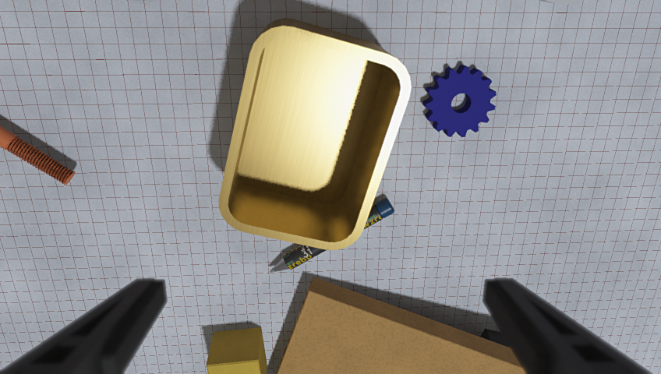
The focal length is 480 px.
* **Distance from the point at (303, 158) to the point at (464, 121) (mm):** 99
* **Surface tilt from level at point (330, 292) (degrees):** 90
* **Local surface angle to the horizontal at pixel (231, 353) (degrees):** 90
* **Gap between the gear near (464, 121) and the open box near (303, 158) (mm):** 23
